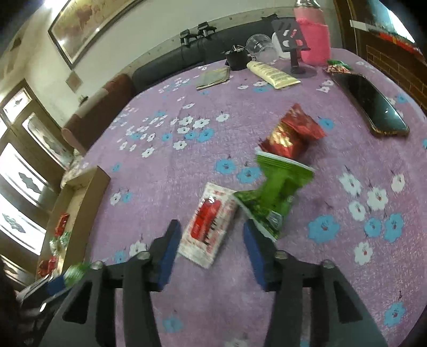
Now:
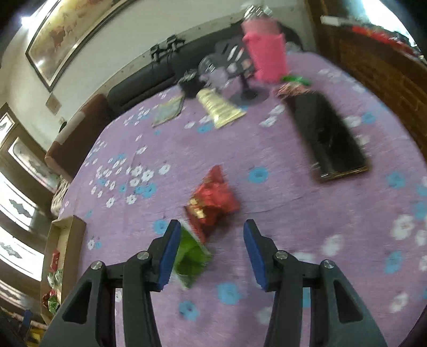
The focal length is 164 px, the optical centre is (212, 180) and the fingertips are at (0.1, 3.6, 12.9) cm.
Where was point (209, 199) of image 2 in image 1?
[298, 127]
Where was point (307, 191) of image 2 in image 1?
[368, 140]
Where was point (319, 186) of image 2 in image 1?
[376, 139]
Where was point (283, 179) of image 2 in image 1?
[347, 129]
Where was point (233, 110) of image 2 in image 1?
[289, 78]
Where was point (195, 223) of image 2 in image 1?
[280, 152]
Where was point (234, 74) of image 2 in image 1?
[288, 49]
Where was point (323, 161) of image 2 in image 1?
[376, 122]
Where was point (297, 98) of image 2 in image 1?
[345, 76]
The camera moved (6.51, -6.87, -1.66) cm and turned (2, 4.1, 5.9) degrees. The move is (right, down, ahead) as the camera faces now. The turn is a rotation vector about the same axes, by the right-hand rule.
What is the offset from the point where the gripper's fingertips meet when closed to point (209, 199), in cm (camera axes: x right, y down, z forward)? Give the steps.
In image 1: (298, 127)
Lens distortion: too large to triangulate
Depth by eye ≈ 15.1 cm
Right of the camera = (x − centre x) × depth / focal length = (209 − 212) × 15.1 / 164 = -0.3 cm
Down from the camera = (y − centre y) × depth / focal length = (199 − 180) × 15.1 / 164 = 1.7 cm
Offset = (right, down, depth) − fingertips = (-0.3, 1.7, 15.1) − (0.1, 3.6, 12.9) = (-0.4, -1.9, 2.2) cm
Between the fingers? no
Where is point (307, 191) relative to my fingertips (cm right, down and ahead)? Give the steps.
In image 1: (368, 140)
Lens distortion: too large to triangulate
Depth by eye ≈ 14.6 cm
Right of the camera ≈ 9.5 cm
Down from the camera ≈ 1.1 cm
Offset = (right, down, depth) − fingertips = (9.5, 1.1, 14.6) − (0.1, 3.6, 12.9) = (9.4, -2.5, 1.7) cm
Between the fingers? no
